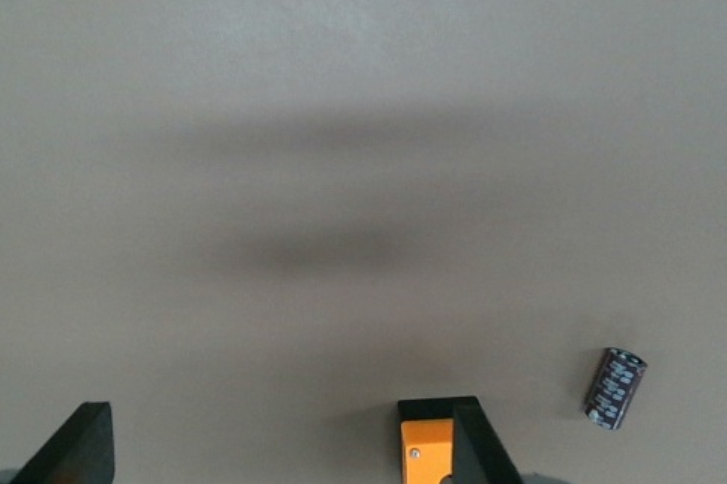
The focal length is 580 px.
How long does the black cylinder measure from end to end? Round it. 7 cm
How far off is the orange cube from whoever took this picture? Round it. 46 cm
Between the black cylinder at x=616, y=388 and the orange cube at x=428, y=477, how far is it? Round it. 17 cm
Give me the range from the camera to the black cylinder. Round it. 48 cm
